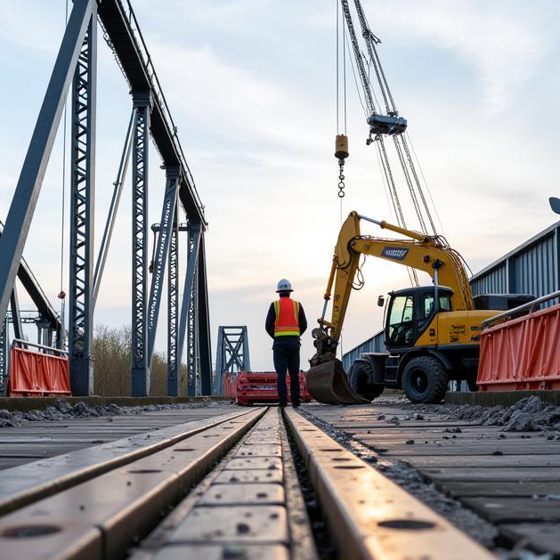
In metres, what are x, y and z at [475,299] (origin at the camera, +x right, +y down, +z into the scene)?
(4.07, 0.42, 15.44)

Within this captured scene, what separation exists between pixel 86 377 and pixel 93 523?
13.3 m

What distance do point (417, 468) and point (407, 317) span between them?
11840 millimetres

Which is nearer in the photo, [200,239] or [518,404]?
[518,404]

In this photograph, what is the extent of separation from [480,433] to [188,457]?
3.25 m

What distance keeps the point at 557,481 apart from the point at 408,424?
4.11 m

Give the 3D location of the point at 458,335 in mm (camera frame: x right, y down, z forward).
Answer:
(3217, 1008, 13383)

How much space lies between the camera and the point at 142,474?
2154 millimetres

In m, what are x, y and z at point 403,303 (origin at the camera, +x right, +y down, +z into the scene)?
(2.43, 0.47, 14.58)

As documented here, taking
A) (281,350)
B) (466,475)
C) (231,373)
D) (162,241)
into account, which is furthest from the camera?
(231,373)

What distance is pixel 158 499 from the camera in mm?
1812

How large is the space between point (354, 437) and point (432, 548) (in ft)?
11.9

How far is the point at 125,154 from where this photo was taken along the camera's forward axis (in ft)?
68.9

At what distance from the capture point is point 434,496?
2.18 metres

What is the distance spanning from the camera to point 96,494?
1754mm

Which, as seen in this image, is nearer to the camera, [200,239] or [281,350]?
[281,350]

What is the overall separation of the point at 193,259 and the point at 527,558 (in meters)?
33.8

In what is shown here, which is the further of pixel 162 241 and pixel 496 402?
pixel 162 241

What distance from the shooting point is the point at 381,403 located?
1575 centimetres

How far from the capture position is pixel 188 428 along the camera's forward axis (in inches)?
190

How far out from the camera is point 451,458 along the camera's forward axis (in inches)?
133

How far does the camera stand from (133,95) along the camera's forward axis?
2154cm

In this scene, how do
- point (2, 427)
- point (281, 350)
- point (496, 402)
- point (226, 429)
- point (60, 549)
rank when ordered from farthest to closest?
point (281, 350) → point (496, 402) → point (2, 427) → point (226, 429) → point (60, 549)
